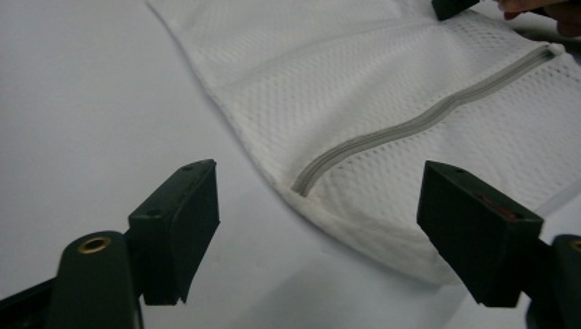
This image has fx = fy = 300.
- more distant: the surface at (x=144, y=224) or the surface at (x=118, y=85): the surface at (x=118, y=85)
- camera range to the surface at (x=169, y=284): 7cm
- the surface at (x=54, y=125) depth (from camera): 19cm
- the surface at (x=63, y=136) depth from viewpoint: 19cm
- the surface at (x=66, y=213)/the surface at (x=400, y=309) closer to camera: the surface at (x=400, y=309)
